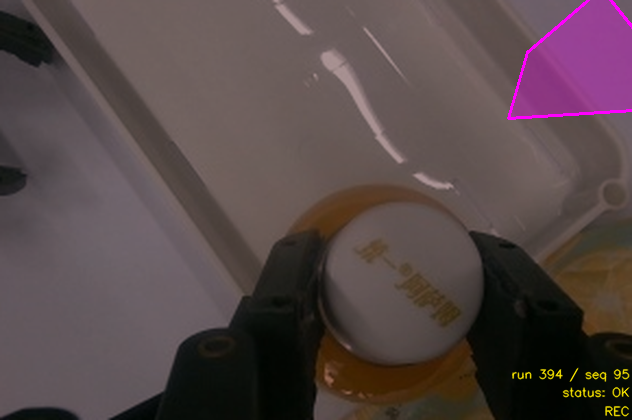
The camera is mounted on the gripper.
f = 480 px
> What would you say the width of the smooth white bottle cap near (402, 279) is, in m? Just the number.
0.031
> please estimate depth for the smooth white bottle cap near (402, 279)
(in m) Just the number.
0.090
